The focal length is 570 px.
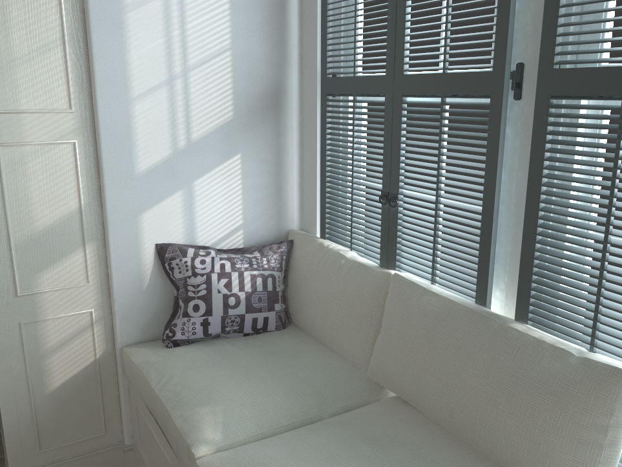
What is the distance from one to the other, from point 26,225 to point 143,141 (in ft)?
1.57

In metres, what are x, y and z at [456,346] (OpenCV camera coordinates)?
(0.38, 0.30, 1.51)

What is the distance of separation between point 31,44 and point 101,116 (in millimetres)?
296

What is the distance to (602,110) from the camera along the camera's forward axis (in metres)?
1.32

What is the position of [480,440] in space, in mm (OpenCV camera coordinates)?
(422, 514, 1420)

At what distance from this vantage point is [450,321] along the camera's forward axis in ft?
5.12

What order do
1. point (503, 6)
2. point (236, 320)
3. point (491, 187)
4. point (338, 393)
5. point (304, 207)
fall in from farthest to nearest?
point (304, 207)
point (236, 320)
point (338, 393)
point (491, 187)
point (503, 6)

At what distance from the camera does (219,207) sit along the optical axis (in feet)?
7.28

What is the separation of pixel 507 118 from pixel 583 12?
328 mm

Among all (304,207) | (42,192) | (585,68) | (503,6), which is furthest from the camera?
(304,207)

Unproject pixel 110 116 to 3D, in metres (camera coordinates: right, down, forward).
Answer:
(-0.68, -0.40, 1.94)

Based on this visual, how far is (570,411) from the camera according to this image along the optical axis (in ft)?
4.05

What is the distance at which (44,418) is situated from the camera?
2078 mm

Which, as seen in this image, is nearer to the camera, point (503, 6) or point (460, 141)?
point (503, 6)

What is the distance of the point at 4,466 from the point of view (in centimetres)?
240

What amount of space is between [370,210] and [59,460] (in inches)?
58.2

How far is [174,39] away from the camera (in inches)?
78.8

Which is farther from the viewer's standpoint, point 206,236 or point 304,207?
point 304,207

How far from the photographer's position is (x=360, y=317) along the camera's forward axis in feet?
6.20

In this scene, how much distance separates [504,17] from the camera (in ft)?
4.57

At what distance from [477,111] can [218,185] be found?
41.6 inches

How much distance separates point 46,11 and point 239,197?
2.95 feet
